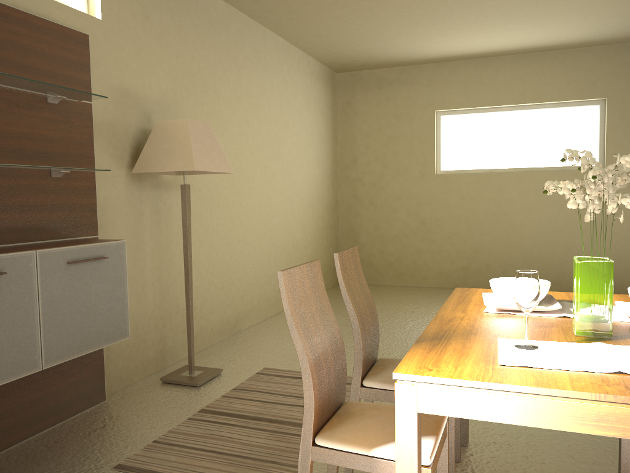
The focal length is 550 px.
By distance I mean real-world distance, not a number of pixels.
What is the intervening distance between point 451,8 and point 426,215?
2.94m

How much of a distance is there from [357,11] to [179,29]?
1800 mm

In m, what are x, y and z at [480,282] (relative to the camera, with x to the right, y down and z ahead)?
(2.18, 0.61, 7.20)

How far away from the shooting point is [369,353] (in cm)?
246

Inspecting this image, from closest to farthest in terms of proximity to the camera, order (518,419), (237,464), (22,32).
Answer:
(518,419) < (237,464) < (22,32)

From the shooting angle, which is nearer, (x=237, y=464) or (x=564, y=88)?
(x=237, y=464)

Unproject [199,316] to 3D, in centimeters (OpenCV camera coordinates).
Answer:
(-95, 66, 449)

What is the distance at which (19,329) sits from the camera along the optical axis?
2.45 metres

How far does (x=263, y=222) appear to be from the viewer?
220 inches

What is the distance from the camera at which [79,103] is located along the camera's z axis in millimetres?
3214

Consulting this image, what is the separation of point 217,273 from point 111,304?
5.85 feet

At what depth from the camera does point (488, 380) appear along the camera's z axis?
1369 mm

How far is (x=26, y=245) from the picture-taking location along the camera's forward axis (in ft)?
9.21

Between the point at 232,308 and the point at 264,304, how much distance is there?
2.16 ft

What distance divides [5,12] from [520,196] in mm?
5948

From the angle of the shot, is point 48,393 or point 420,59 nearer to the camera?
point 48,393

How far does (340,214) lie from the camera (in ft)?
25.7

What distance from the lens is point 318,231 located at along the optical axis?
708 centimetres

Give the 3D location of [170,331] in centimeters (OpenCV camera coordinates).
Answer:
(-109, 72, 413)

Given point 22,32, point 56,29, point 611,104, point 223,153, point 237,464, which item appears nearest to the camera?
point 237,464

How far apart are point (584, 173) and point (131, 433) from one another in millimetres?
5962

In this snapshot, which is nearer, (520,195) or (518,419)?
(518,419)

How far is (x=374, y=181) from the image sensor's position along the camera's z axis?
761cm
